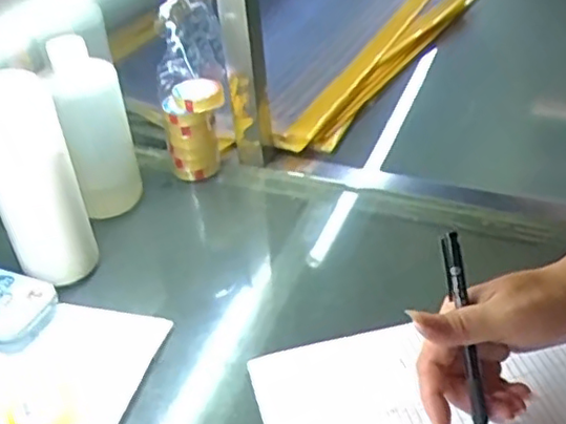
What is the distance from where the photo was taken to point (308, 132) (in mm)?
767

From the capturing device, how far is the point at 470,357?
41.2cm

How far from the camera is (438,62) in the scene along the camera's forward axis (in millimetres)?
1489

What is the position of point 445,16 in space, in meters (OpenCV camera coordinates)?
(0.245, -0.294, 1.030)

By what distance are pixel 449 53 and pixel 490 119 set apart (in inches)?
11.35

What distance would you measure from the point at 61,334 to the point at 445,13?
75.3cm

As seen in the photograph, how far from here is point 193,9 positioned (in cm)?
61.0

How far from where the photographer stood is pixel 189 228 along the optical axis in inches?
29.05

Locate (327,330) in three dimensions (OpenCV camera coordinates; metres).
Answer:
(0.038, 0.101, 0.593)

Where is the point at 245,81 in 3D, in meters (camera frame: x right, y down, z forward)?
(-0.037, -0.127, 0.675)

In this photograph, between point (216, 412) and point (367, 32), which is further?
point (367, 32)

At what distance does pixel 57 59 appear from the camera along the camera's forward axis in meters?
0.607

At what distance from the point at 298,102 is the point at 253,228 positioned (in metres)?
0.166

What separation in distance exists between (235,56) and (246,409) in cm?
35.6

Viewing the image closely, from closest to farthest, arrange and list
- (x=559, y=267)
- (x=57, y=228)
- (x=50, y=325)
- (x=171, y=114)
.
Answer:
(x=559, y=267) < (x=50, y=325) < (x=57, y=228) < (x=171, y=114)

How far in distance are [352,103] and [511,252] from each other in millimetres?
302

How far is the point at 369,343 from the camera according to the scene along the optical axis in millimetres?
521

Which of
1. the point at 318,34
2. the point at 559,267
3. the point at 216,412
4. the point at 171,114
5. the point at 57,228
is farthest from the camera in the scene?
the point at 318,34

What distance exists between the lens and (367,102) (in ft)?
2.792

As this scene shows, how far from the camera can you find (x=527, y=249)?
62.9 cm

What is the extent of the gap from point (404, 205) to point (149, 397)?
29.9 cm

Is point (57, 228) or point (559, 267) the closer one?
point (559, 267)

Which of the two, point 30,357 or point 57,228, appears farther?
point 57,228
